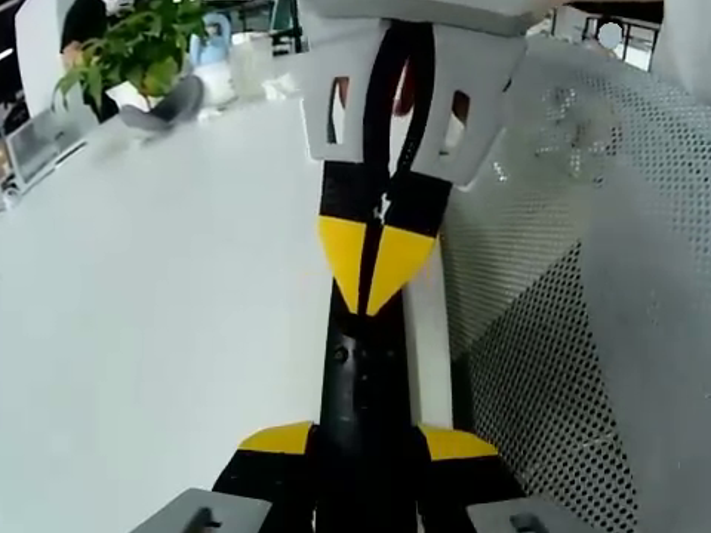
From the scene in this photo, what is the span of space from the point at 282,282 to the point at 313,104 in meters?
0.116

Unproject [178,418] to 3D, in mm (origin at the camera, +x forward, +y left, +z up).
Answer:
(127, 91, -76)

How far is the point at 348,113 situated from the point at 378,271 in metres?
0.058

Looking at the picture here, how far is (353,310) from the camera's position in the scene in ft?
0.433

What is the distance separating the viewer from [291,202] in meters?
0.250

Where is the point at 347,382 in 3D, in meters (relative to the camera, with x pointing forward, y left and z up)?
(0.116, 0.003, -0.045)

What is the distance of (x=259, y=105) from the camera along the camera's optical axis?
485 millimetres

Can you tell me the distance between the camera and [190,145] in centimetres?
38.2

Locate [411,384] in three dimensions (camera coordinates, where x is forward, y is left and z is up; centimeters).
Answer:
(13.6, -2.5, -5.4)

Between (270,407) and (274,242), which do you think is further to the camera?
(274,242)

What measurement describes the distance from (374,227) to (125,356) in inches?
6.74

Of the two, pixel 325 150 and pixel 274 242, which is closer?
pixel 325 150

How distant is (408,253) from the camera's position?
0.111m

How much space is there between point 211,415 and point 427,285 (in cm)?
13.8

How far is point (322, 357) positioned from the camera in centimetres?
15.2

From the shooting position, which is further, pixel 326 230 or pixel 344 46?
pixel 326 230

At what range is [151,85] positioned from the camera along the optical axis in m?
0.426

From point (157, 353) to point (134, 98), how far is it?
578 mm

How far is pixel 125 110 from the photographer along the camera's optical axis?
36.8 centimetres

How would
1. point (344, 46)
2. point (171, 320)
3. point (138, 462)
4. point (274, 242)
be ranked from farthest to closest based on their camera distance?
point (274, 242) > point (171, 320) > point (138, 462) > point (344, 46)

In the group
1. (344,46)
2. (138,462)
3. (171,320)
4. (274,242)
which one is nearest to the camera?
(344,46)

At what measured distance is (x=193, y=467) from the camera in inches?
4.31

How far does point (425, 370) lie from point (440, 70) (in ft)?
0.417
